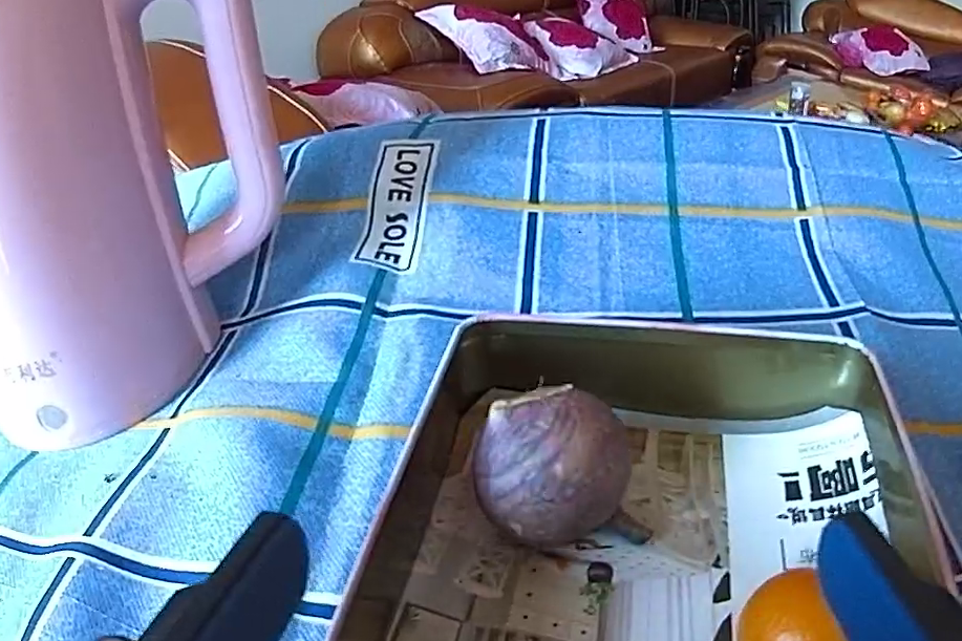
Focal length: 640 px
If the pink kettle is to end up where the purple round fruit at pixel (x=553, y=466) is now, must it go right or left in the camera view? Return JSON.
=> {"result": "right"}
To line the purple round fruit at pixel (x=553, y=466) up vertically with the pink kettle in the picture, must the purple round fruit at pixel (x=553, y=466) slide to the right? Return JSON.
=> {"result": "no"}
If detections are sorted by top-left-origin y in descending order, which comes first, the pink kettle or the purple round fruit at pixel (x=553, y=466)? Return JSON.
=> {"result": "the purple round fruit"}
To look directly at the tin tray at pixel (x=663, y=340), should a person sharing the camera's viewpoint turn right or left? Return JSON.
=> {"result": "right"}
